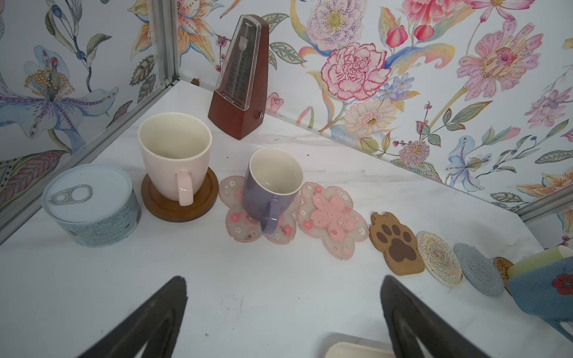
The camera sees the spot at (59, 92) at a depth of 30.0 cm.
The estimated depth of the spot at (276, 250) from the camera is 31.8 cm.
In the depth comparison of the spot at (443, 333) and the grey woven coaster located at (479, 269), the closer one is the spot at (443, 333).
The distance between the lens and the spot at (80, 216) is 20.9 cm.
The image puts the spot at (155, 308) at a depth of 7.4 cm.
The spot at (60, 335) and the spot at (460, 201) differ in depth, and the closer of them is the spot at (60, 335).
